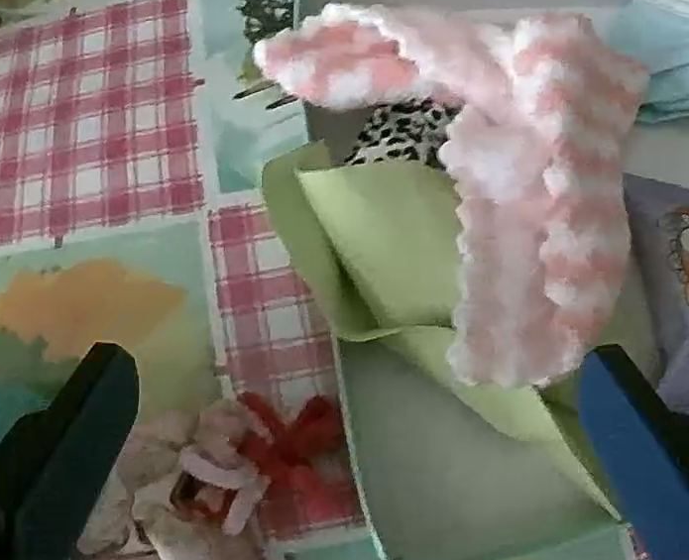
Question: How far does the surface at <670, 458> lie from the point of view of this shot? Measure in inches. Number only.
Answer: 3.0

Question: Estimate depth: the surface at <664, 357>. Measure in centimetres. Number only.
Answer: 18.9

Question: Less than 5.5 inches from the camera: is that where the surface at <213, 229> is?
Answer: no

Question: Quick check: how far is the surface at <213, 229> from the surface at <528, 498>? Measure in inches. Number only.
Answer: 5.8

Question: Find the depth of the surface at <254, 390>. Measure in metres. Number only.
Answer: 0.203

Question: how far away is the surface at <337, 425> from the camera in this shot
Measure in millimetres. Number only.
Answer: 186

